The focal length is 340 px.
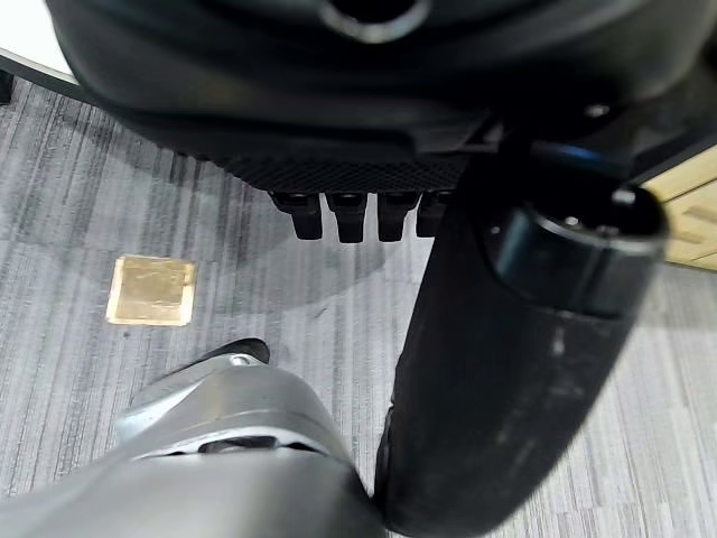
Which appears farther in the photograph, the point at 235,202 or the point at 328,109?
the point at 235,202

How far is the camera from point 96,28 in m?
0.044

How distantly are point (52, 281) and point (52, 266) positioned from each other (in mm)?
25

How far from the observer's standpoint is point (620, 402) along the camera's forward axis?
836 millimetres

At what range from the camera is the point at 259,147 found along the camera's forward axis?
0.203 feet

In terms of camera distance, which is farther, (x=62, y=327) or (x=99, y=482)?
(x=62, y=327)

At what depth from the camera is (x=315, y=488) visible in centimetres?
9.1

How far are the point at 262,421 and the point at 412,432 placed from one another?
0.181ft

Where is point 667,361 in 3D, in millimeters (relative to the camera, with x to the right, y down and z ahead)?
(789, 212, 927)

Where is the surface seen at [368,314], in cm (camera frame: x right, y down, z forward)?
(-1.5, 6.2, 67.1)

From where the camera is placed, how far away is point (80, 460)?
1.597ft

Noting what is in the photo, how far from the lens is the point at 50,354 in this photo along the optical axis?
19.91 inches

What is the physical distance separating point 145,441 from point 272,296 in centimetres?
53.1

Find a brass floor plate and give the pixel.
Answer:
[151, 289]

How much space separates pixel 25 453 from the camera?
1.537 feet

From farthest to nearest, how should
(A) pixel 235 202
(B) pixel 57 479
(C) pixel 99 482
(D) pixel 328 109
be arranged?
(A) pixel 235 202 → (B) pixel 57 479 → (C) pixel 99 482 → (D) pixel 328 109

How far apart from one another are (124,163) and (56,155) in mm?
101

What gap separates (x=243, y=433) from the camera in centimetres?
10.2
